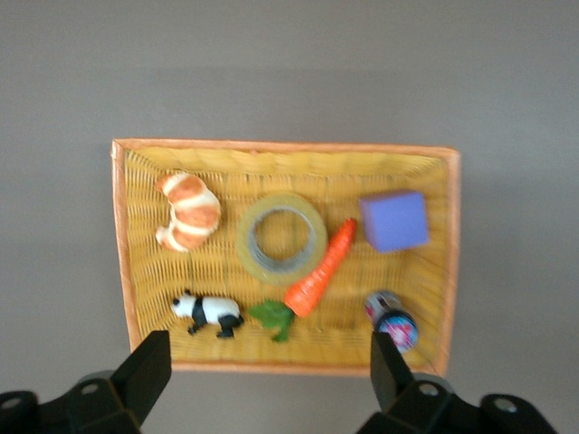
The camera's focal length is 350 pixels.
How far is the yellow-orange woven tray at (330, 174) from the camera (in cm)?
41.5
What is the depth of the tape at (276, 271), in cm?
42.4
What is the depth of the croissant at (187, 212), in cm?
42.7
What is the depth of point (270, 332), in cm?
48.2
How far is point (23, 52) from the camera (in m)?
0.437
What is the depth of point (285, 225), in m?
0.471
